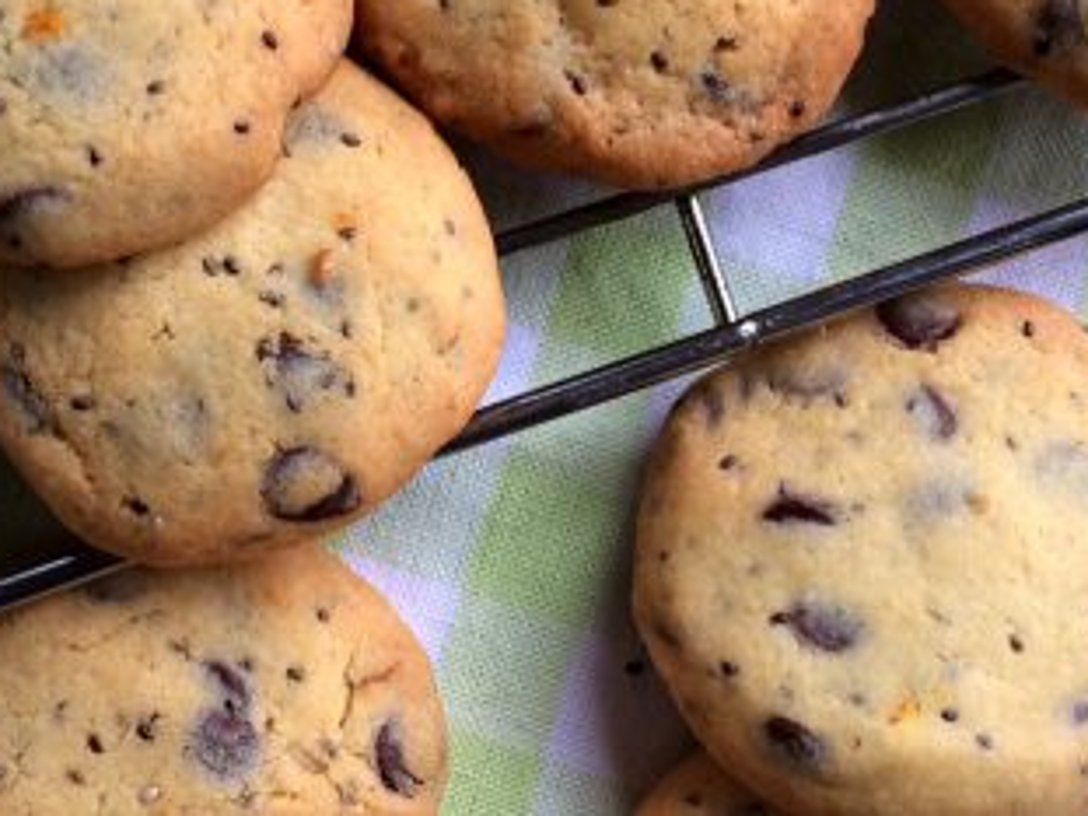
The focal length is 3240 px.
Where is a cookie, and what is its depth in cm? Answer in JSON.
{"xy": [250, 344], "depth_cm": 35.8}
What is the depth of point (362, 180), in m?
0.361
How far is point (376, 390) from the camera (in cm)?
35.8
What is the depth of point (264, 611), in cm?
38.5
